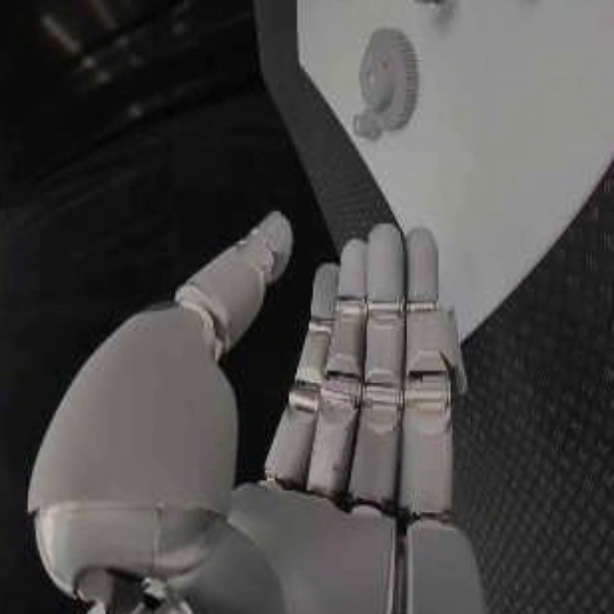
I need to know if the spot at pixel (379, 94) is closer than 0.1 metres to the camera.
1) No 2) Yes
1) No
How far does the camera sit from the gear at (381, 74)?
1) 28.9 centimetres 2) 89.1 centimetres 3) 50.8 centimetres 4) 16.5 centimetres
4) 16.5 centimetres
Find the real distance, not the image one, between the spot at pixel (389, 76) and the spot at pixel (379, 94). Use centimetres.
1.4 centimetres
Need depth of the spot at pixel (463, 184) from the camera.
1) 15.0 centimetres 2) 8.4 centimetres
1) 15.0 centimetres
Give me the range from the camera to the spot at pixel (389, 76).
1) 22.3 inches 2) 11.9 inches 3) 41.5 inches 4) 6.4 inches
4) 6.4 inches
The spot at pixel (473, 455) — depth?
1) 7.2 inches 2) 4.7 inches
1) 7.2 inches
